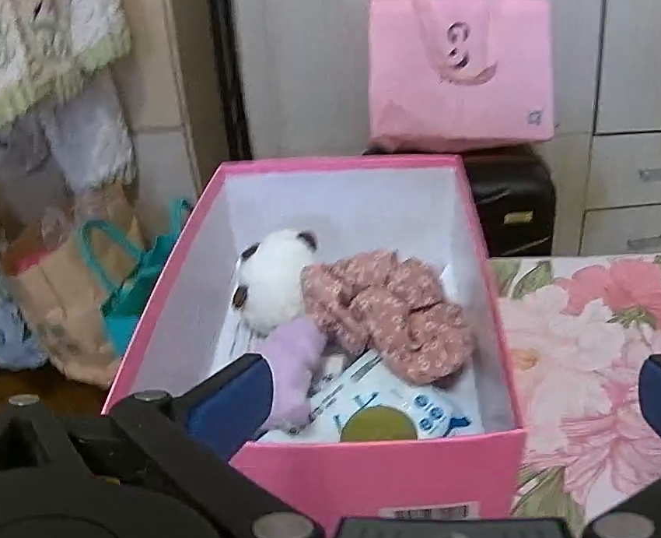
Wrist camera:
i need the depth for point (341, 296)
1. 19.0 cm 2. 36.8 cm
2. 36.8 cm
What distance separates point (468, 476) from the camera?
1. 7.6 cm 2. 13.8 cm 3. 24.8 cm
3. 24.8 cm
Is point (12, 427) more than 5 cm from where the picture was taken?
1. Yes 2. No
1. Yes
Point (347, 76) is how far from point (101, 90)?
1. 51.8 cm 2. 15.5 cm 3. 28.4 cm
1. 51.8 cm
